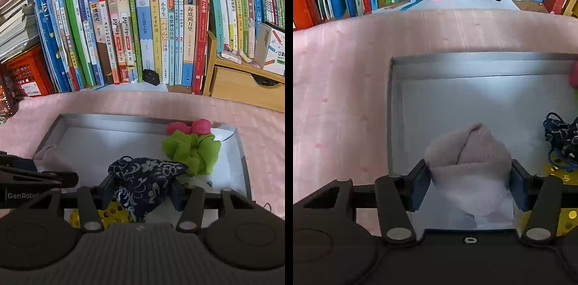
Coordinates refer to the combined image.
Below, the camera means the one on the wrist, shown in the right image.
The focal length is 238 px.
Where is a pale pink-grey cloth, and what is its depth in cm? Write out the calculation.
Location: (468, 157)
Edges: (444, 196), (499, 141)
Apparent size = sqrt((499 - 444)^2 + (196 - 141)^2) = 78 px
Actual size ≈ 4.4 cm
Distance = focal length * actual size / apparent size = 238 * 4.4 / 78 = 13.4 cm
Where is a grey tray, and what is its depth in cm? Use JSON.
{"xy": [472, 58], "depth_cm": 21.9}
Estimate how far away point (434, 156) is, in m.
0.127
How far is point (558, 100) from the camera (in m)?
0.236
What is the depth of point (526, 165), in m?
0.196
